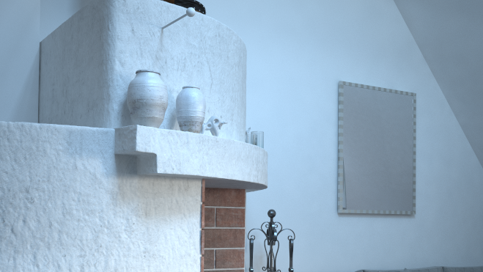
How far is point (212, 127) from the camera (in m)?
3.53
